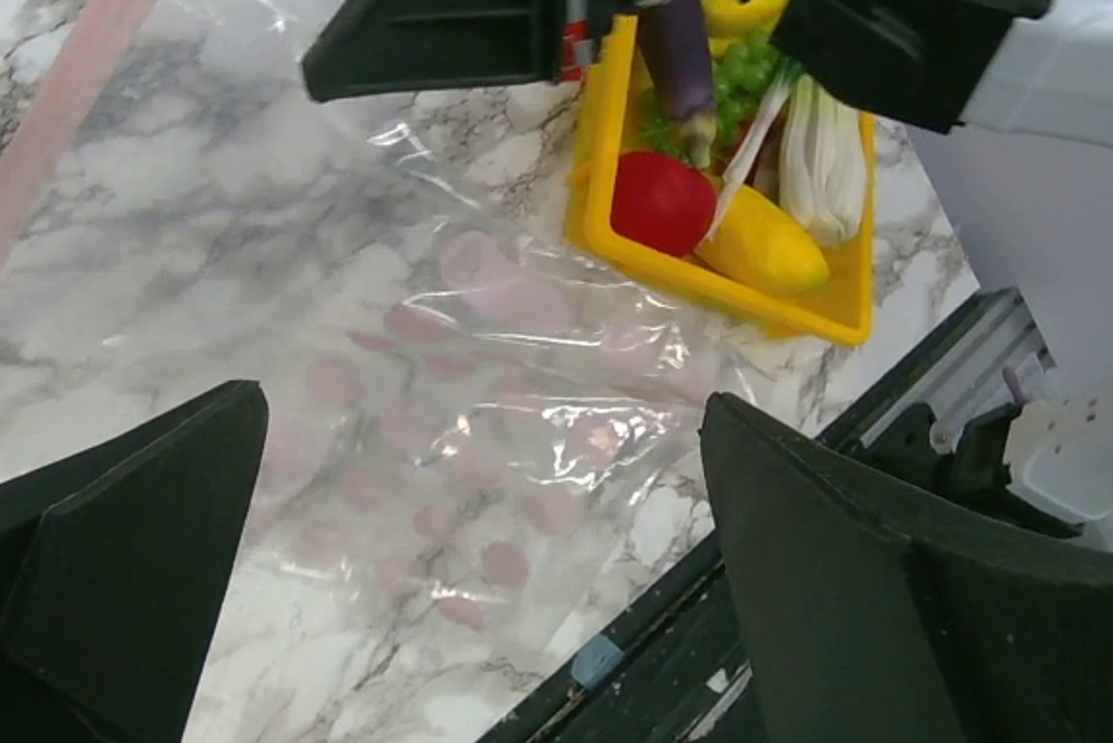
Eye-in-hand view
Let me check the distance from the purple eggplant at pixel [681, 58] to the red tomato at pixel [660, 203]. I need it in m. Around 0.114 m, point to point.
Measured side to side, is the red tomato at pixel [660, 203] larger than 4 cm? Yes
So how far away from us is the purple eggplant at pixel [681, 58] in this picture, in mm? That's 503 mm.
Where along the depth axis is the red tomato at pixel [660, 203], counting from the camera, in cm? 46.1 cm, roughly.
